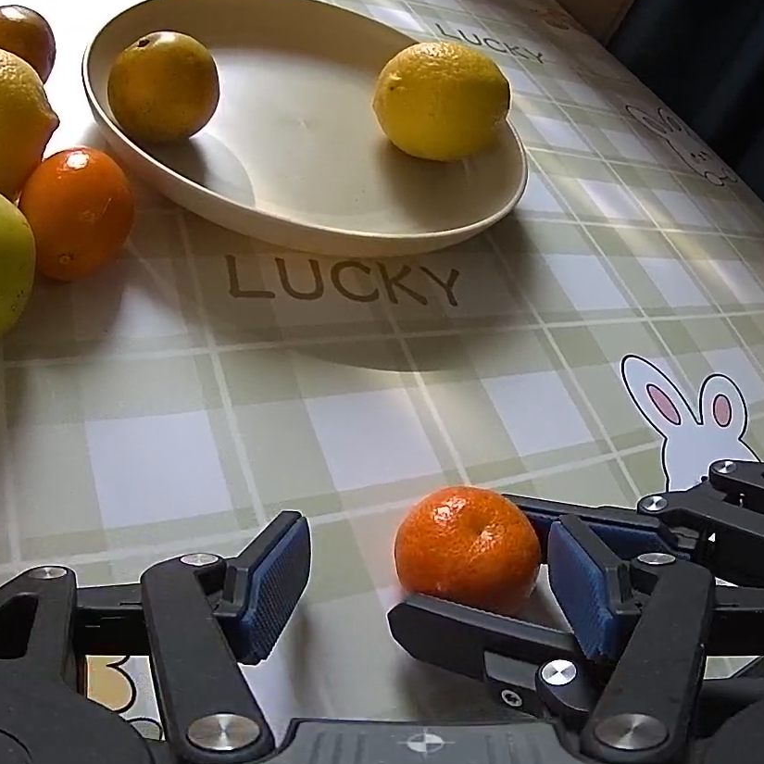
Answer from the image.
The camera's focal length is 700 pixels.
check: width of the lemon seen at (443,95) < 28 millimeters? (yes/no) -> no
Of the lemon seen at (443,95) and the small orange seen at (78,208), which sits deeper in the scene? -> the lemon
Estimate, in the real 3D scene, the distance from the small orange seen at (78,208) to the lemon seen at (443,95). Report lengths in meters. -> 0.156 meters
